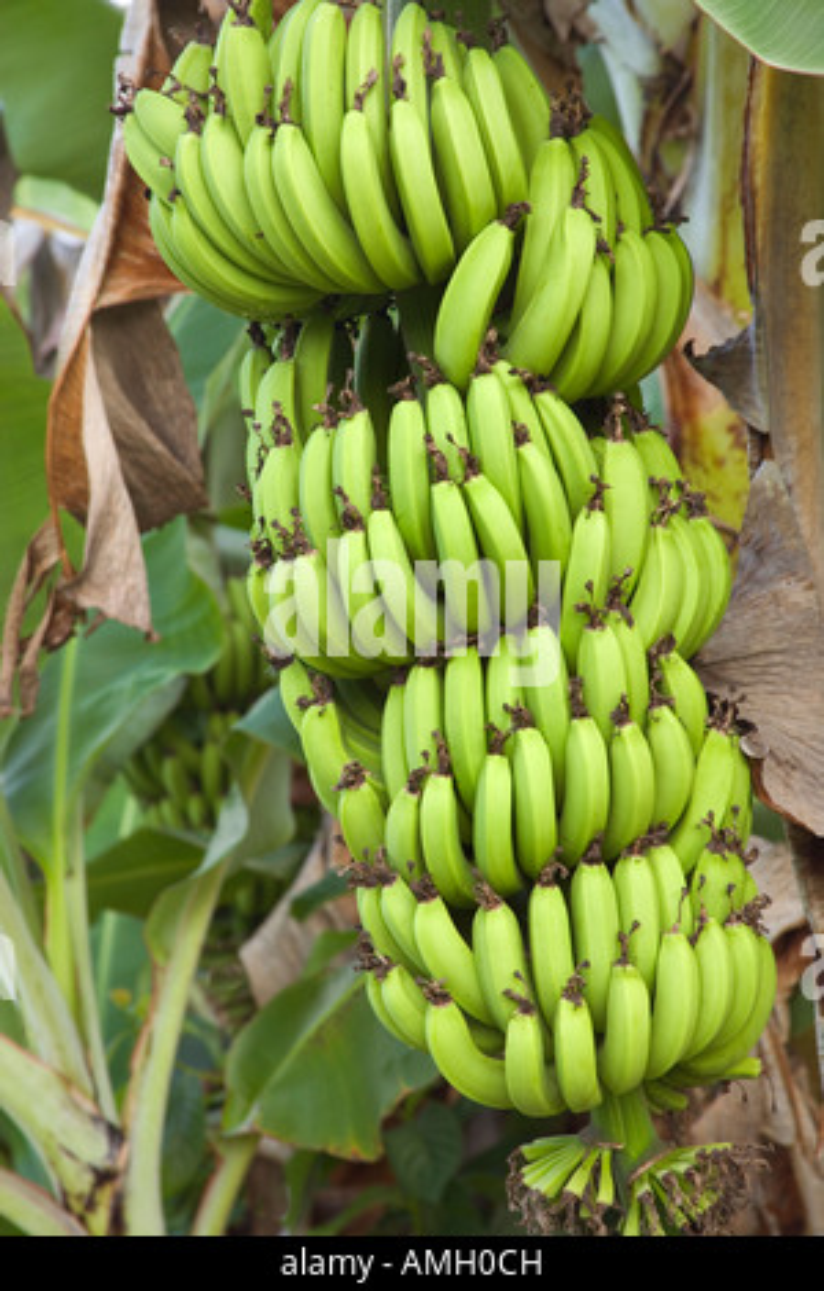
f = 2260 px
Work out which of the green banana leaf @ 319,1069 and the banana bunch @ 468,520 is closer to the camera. the banana bunch
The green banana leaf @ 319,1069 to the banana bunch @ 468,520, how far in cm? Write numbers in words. ninety-six centimetres
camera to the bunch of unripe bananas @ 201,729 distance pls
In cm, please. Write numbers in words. three hundred nine centimetres
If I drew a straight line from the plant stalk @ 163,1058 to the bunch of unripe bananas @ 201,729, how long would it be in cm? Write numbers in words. fifty-nine centimetres
